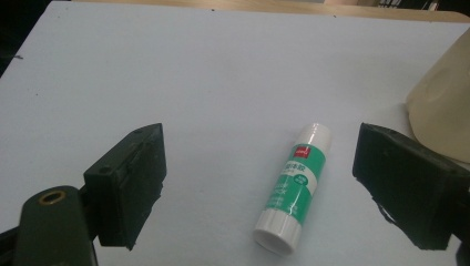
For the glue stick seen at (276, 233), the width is 2.2 cm.
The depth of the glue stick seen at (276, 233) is 12.7 cm.
